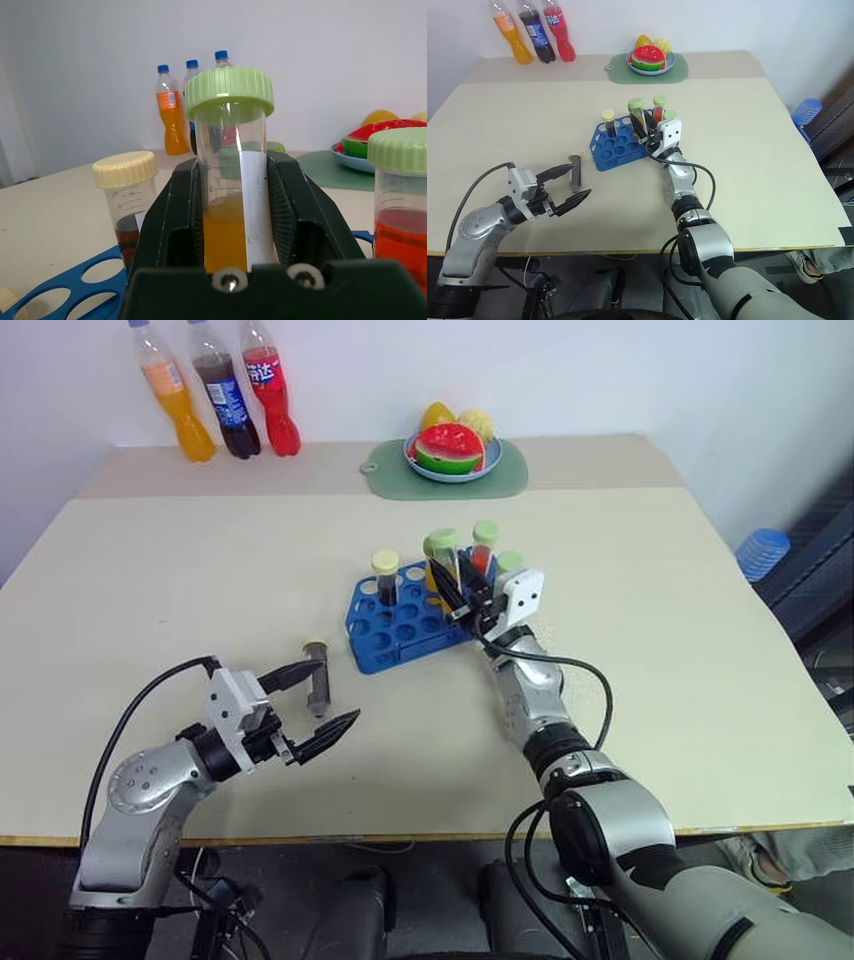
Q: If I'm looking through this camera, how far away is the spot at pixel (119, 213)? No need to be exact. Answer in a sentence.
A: The distance from the camera to the spot at pixel (119, 213) is 0.15 m.
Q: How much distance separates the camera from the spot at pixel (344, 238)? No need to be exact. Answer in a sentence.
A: The spot at pixel (344, 238) is at a depth of 0.06 m.
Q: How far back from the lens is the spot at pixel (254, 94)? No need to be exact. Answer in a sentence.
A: The depth of the spot at pixel (254, 94) is 0.08 m.
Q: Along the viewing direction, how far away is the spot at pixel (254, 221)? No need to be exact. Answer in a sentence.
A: Looking through the camera, the spot at pixel (254, 221) is about 0.08 m away.
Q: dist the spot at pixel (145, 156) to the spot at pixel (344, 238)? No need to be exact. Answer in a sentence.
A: The estimated distance from the spot at pixel (344, 238) to the spot at pixel (145, 156) is 0.11 m.
